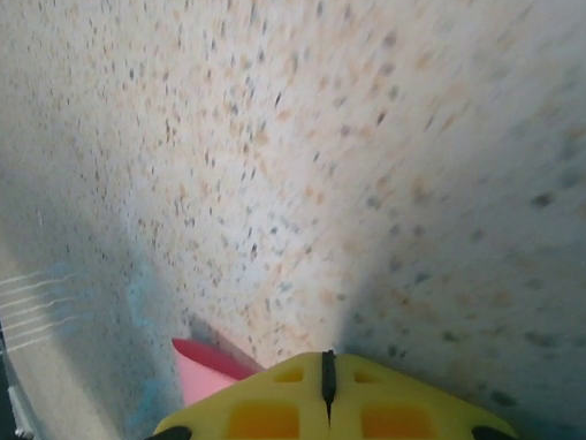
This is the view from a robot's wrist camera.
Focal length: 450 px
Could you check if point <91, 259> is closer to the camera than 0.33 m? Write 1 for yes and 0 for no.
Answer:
1
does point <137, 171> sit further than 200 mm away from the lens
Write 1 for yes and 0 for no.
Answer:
0
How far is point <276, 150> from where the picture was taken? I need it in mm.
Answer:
98 mm
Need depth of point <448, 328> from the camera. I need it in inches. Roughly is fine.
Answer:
3 in
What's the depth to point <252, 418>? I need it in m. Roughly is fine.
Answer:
0.07 m
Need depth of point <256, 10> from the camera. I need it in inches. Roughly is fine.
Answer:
4 in
